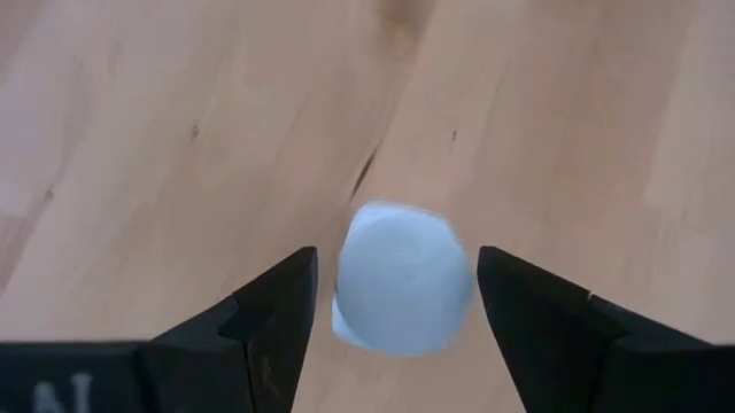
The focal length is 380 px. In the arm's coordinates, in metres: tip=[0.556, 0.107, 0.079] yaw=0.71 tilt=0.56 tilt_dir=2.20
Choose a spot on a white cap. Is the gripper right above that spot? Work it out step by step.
White cap: pixel (401, 275)
Going straight down, the gripper lands at: (403, 269)
Gap right in the image ≈ -0.001 m
Gap up in the image ≈ -0.002 m
Image right, in the arm's axes = (cos(yaw), sin(yaw)) = (cos(0.71), sin(0.71)) = (0.758, 0.652)
Image up, in the arm's axes = (-sin(yaw), cos(yaw)) = (-0.652, 0.758)
Move = gap right · image right + gap up · image up = -0.001 · (0.758, 0.652) + (-0.002) · (-0.652, 0.758) = (0.001, -0.002) m
New position = tip + move = (0.556, 0.107) + (0.001, -0.002) = (0.557, 0.105) m
Length of the move = √(0.001² + (-0.002)²) = 0.002 m
Lined up (within 0.02 m)? 0.002 < 0.02, so yes
